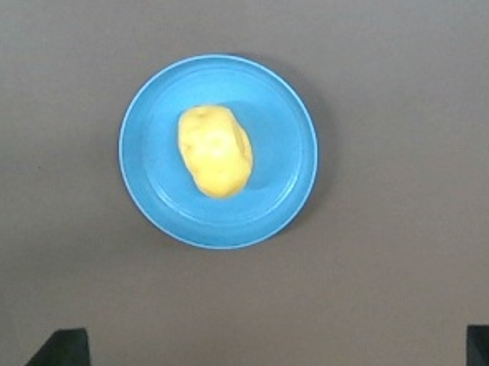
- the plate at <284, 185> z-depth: 64.2 centimetres.
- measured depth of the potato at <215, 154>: 58.9 centimetres.
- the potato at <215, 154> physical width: 6.3 centimetres.
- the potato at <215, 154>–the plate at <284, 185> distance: 8.8 centimetres.
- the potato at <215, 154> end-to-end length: 8.9 centimetres.
